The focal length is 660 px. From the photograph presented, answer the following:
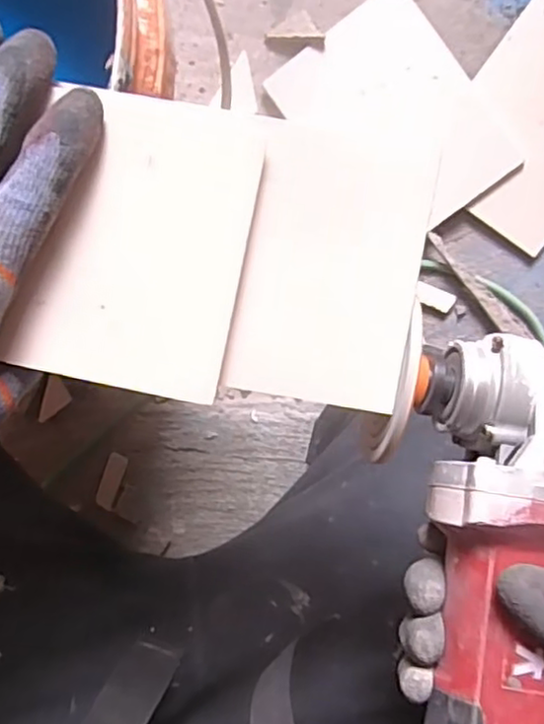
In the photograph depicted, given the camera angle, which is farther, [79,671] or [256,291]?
[79,671]

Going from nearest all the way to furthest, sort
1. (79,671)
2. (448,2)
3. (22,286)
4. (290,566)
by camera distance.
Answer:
(22,286), (79,671), (290,566), (448,2)

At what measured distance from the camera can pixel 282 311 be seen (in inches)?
10.57

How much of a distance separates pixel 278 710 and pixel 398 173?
0.29 meters

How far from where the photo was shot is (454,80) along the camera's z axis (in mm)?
591

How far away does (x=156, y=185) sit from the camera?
9.96 inches

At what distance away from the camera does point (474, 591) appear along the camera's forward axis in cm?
26.9

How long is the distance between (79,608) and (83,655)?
0.03 m

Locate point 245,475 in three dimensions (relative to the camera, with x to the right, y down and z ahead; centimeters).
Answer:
(-2.6, 11.0, 63.4)

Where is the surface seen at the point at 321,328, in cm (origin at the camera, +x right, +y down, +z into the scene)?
(2.0, -1.3, 27.0)

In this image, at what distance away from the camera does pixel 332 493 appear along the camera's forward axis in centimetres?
46.2

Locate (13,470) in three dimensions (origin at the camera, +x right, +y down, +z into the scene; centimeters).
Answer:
(-17.3, 7.3, 43.7)

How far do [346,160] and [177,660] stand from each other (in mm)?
298

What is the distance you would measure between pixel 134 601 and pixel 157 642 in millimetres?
32

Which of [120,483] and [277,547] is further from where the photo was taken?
[120,483]

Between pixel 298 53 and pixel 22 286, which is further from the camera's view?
pixel 298 53

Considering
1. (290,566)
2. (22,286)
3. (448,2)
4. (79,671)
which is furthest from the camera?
(448,2)

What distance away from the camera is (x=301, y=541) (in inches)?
17.24

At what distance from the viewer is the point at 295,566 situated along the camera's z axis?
0.43m

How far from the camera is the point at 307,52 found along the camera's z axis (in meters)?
0.59

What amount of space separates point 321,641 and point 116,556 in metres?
0.14

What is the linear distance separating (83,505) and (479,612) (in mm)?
456

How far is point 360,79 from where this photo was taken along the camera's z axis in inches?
23.11
